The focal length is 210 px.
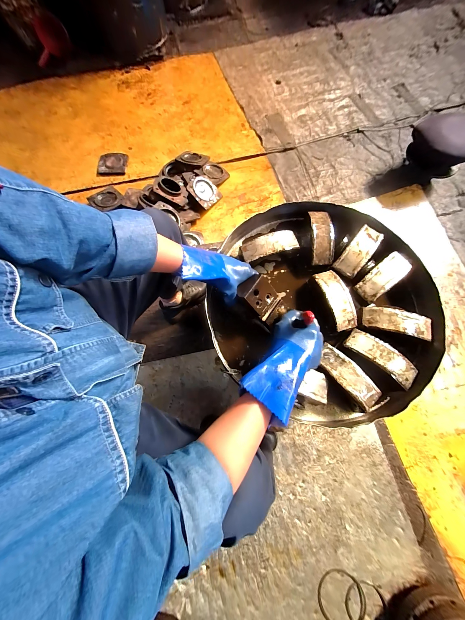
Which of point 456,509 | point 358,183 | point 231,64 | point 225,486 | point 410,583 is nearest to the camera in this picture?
point 225,486

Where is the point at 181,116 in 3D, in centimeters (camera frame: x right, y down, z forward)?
(-33.9, -127.2, 137.6)

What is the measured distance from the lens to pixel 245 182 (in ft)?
3.773

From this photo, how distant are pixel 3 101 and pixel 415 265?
9.280 ft

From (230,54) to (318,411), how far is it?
2.614m

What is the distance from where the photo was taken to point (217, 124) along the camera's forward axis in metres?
1.334

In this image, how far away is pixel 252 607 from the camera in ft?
2.024

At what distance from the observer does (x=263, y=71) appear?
157.0 centimetres

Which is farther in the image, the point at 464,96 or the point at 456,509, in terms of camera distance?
the point at 464,96

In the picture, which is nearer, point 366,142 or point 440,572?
point 440,572

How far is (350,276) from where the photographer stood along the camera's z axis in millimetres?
560

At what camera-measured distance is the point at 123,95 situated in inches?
57.54

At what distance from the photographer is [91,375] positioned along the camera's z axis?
241mm

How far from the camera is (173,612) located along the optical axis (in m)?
0.581

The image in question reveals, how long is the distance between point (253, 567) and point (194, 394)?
21.47 inches

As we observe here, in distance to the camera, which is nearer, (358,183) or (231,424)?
(231,424)

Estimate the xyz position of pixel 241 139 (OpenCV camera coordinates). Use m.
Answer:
(0.056, -1.030, 1.265)

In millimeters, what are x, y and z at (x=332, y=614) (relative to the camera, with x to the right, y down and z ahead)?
(290, 883, 606)

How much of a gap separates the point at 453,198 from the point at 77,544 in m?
1.855

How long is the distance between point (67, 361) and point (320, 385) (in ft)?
1.500

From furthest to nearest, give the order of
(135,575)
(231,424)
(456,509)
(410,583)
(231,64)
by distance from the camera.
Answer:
(231,64)
(456,509)
(410,583)
(231,424)
(135,575)

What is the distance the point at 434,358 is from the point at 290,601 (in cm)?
82.0

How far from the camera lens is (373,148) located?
49.12 inches
